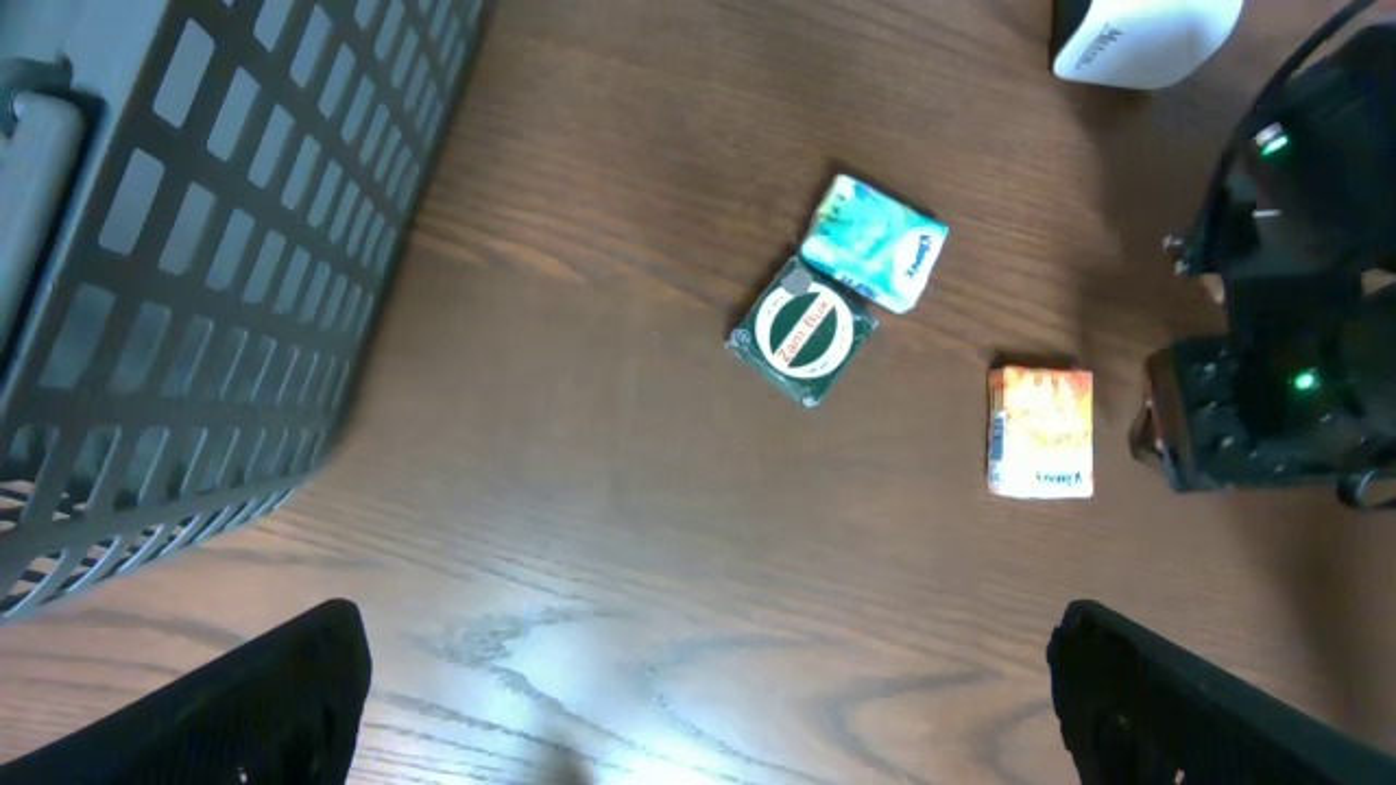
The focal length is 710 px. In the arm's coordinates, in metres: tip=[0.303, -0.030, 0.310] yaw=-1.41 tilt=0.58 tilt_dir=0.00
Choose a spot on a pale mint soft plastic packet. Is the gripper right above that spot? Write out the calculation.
Pale mint soft plastic packet: at (875, 243)
Where the gripper would land: (644, 512)
Error right in the picture ≈ 0.127 m
Error up in the picture ≈ 0.153 m
Picture right, in the arm's axes = (cos(yaw), sin(yaw)) = (cos(-1.41), sin(-1.41)) = (0.160, -0.987)
Picture up, in the arm's axes = (-sin(yaw), cos(yaw)) = (0.987, 0.160)
Move = error right × picture right + error up × picture up = 0.127 × (0.160, -0.987) + 0.153 × (0.987, 0.160) = (0.171, -0.101) m
New position = tip + move = (0.303, -0.030) + (0.171, -0.101) = (0.474, -0.131) m
Distance to move = √(0.171² + (-0.101)²) = 0.199 m
Lined up (within 0.02 m)? 0.199 ≥ 0.02, so no
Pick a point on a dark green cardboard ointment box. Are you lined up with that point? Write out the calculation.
Dark green cardboard ointment box: at (797, 339)
Where the gripper would land: (644, 512)
Error right in the picture ≈ 0.083 m
Error up in the picture ≈ 0.098 m
Picture right, in the arm's axes = (cos(yaw), sin(yaw)) = (cos(-1.41), sin(-1.41)) = (0.160, -0.987)
Picture up, in the arm's axes = (-sin(yaw), cos(yaw)) = (0.987, 0.160)
Move = error right × picture right + error up × picture up = 0.083 × (0.160, -0.987) + 0.098 × (0.987, 0.160) = (0.110, -0.066) m
New position = tip + move = (0.303, -0.030) + (0.110, -0.066) = (0.413, -0.096) m
Distance to move = √(0.110² + (-0.066)²) = 0.128 m
Lined up (within 0.02 m)? 0.128 ≥ 0.02, so no
